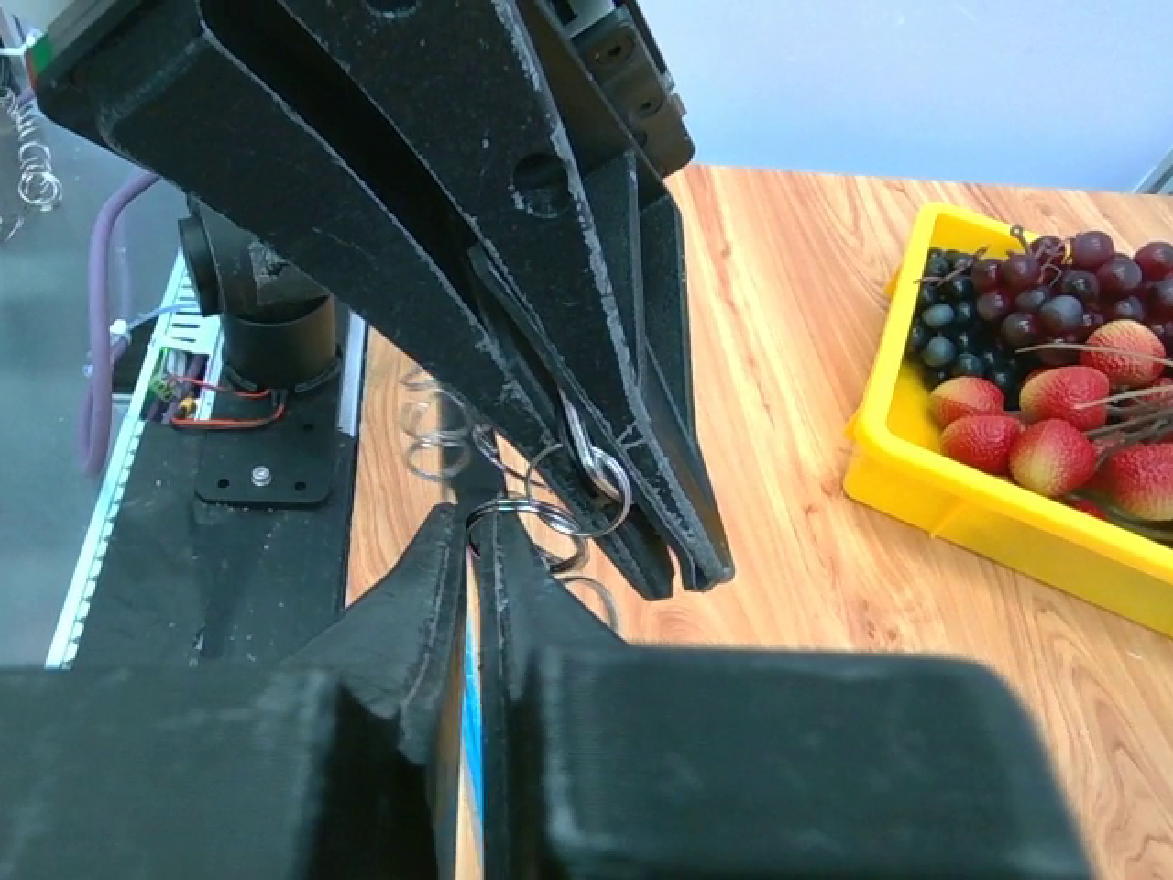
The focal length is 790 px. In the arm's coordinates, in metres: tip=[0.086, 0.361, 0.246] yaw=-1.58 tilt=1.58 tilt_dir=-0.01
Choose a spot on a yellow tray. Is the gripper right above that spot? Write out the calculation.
Yellow tray: pixel (1124, 572)
Going straight down, the gripper lands at: (441, 530)
Offset right in the image ≈ 0.354 m
Offset up in the image ≈ 0.119 m (measured parallel to the ground, though from here the point appears below the landing spot)
Image right, in the arm's axes = (cos(yaw), sin(yaw)) = (cos(-1.58), sin(-1.58)) = (-0.009, -1.000)
Image up, in the arm's axes = (-sin(yaw), cos(yaw)) = (1.000, -0.009)
Move = offset right × image right + offset up × image up = 0.354 × (-0.009, -1.000) + 0.119 × (1.000, -0.009) = (0.116, -0.355) m
Target = tip + move = (0.086, 0.361) + (0.116, -0.355) = (0.202, 0.006) m
Length of the move = √(0.116² + (-0.355)²) = 0.373 m
Lined up (within 0.02 m)? 0.373 ≥ 0.02, so no
